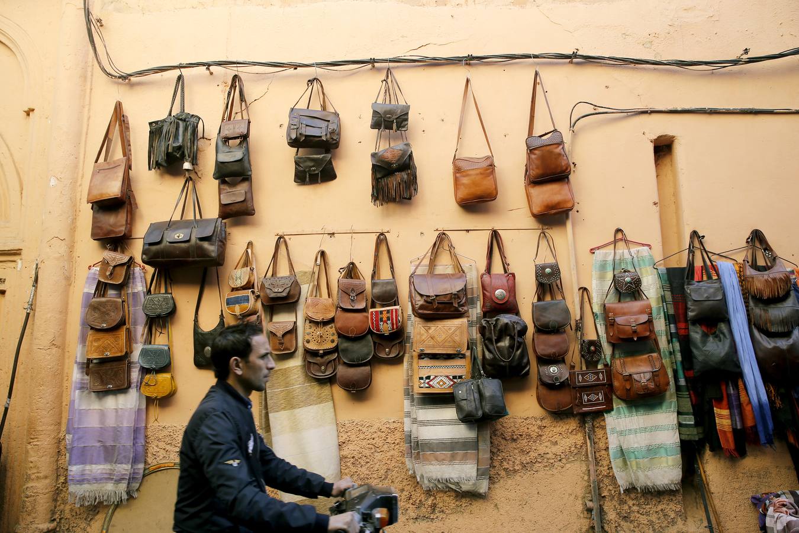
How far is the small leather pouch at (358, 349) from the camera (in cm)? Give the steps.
Endpoints: (338, 349), (373, 350)
Real size ~ 27.4 cm
Apparent size = sqrt((373 - 338)**2 + (350 - 349)**2) = 35 px
Focal length ~ 560 px
Depth = focal length * real size / apparent size = 560 * 27.4 / 35 = 438.4 cm
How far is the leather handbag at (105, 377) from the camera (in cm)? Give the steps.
Endpoints: (85, 373), (130, 373)
Real size ~ 34.4 cm
Apparent size = 130 - 85 = 45 px
Depth = focal length * real size / apparent size = 560 * 34.4 / 45 = 428.1 cm
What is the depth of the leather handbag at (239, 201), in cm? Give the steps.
Endpoints: (235, 177), (235, 217)
Real size ~ 32.2 cm
Apparent size = 217 - 177 = 40 px
Depth = focal length * real size / apparent size = 560 * 32.2 / 40 = 450.8 cm
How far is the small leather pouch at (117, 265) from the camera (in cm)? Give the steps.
Endpoints: (118, 252), (110, 284)
Real size ~ 26.6 cm
Apparent size = sqrt((118 - 110)**2 + (284 - 252)**2) = 33 px
Depth = focal length * real size / apparent size = 560 * 26.6 / 33 = 451.4 cm
